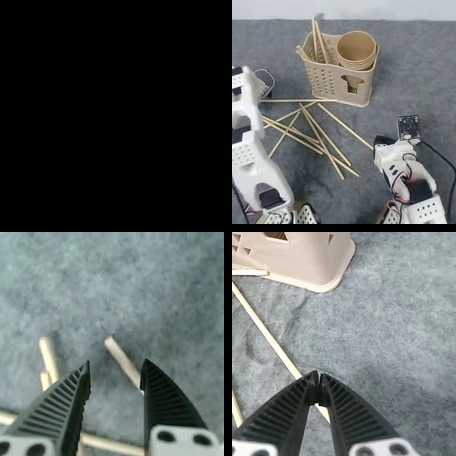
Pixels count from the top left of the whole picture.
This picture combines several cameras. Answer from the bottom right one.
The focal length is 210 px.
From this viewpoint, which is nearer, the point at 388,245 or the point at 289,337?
the point at 289,337

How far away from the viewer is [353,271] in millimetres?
209

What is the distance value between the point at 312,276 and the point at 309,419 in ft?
0.405

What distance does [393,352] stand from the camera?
17.3 cm

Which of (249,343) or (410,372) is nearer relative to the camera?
(410,372)

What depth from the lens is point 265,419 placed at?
0.281 ft

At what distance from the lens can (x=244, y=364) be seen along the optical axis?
7.30 inches

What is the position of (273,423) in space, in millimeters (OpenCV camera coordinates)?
(-29, 32, 85)

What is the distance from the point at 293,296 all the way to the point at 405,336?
113 mm

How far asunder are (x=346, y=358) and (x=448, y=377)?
0.078 m

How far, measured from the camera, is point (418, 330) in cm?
17.8

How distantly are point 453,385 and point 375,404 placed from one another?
0.057m

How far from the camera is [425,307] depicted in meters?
0.185

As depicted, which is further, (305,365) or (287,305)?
(287,305)

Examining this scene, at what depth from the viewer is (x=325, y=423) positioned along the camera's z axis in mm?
158

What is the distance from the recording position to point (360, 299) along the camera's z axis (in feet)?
0.643

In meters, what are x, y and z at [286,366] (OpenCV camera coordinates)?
(-0.049, 0.019, 0.178)
